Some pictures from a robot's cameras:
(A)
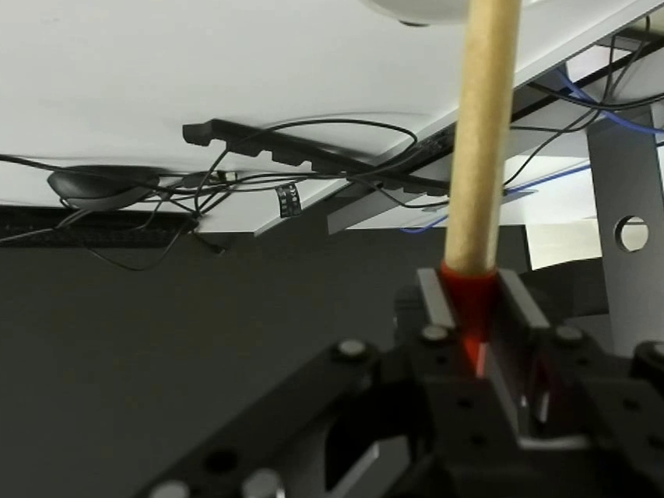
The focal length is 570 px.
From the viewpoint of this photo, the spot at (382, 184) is 71.2 cm away.
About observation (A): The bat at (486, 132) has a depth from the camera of 14.1 cm.
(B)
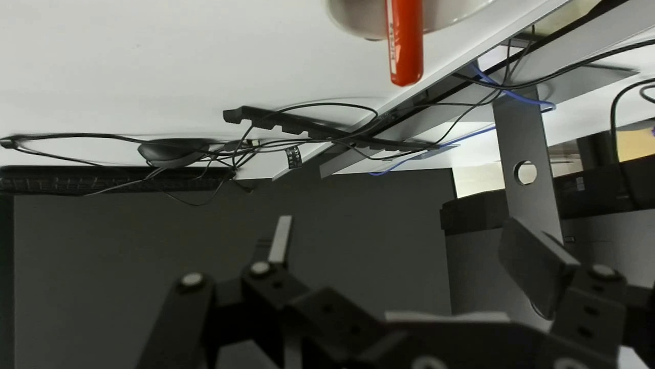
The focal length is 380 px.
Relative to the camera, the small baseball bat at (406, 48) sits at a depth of 17.5 cm.
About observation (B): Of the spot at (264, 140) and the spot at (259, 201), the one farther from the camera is the spot at (259, 201).
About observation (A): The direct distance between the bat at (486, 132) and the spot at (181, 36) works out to 28.4 cm.
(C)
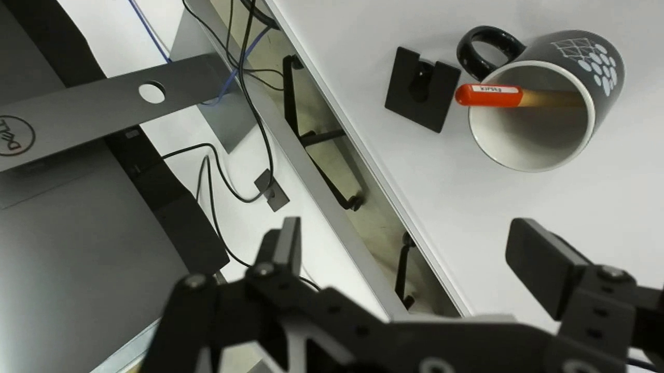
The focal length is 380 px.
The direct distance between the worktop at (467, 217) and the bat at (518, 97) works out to 20.7 cm.
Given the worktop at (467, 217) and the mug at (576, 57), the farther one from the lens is the worktop.
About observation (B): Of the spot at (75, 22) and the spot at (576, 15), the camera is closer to the spot at (75, 22).
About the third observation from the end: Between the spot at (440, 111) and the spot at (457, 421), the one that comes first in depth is the spot at (457, 421).
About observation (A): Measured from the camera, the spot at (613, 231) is 62.0 cm away.
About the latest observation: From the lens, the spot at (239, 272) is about 103.7 cm away.
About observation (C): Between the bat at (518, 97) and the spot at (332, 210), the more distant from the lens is the spot at (332, 210).
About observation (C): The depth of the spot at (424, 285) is 177.3 cm.
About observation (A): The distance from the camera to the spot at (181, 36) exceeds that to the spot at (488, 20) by 23.3 cm.
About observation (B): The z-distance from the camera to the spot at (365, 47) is 38.9 cm.
